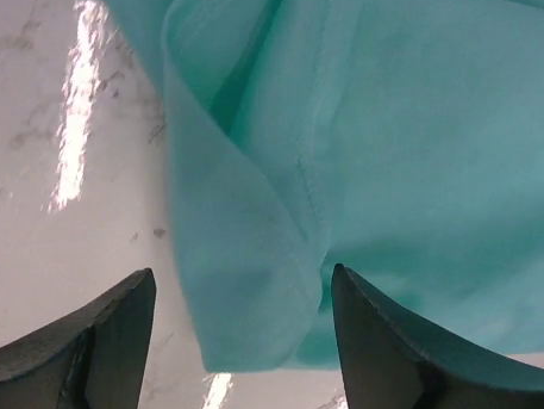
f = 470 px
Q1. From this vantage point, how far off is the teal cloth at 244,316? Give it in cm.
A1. About 18.0 centimetres from the camera.

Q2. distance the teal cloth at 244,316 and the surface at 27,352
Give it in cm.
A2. 10.7 centimetres

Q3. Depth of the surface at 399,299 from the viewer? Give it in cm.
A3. Approximately 22.8 centimetres.

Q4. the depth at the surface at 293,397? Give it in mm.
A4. 248 millimetres from the camera.

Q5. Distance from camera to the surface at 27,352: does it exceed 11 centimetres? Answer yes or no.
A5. No

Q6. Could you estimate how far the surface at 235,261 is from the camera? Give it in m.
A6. Roughly 0.174 metres from the viewpoint.

